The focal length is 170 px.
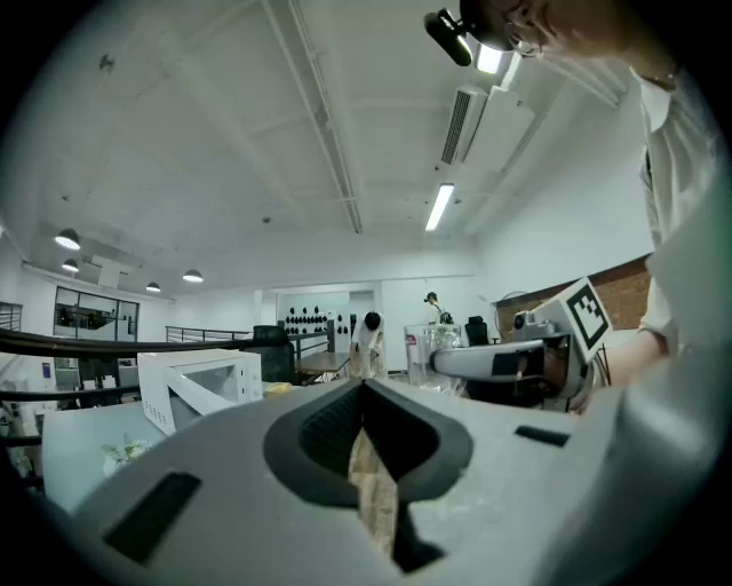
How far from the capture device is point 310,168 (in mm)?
2317

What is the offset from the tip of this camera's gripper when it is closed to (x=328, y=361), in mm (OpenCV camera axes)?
(-405, 713, 1687)

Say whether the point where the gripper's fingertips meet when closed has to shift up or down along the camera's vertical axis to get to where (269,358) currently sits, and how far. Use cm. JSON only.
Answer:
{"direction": "down", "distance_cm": 47.4}

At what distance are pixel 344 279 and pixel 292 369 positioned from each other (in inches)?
109.53

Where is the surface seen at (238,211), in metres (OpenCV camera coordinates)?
(-2.642, -1.685, 2.932)

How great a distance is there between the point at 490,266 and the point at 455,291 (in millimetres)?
970

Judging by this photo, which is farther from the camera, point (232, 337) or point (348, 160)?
point (232, 337)

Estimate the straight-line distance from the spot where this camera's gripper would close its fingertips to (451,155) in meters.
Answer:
2.194

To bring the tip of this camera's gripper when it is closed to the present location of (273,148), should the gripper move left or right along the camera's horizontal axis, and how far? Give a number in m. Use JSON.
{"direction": "left", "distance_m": 1.294}

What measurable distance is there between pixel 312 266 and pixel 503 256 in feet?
13.830

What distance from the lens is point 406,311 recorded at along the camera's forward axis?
3.818 meters

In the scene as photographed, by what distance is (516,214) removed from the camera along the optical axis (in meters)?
2.402

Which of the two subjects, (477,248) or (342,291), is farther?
(342,291)

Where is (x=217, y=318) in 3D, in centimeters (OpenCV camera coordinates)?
(-448.8, 83.1, 429.1)

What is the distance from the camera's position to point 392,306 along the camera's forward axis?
152.22 inches

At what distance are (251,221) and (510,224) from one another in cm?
545.2

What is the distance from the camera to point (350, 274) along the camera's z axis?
3949mm

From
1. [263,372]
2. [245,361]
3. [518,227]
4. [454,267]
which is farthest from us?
[454,267]

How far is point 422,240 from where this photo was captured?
3.893m

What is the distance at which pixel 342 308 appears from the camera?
563.2cm

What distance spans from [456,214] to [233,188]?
4385 mm

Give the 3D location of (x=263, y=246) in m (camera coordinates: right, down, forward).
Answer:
(-2.681, -1.193, 4.104)

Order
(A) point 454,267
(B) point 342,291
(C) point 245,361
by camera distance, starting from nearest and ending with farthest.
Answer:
(C) point 245,361
(A) point 454,267
(B) point 342,291

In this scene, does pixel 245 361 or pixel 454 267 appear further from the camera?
pixel 454 267

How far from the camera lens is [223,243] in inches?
154.35

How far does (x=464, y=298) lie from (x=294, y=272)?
4.138 meters

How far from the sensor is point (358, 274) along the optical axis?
3934 millimetres
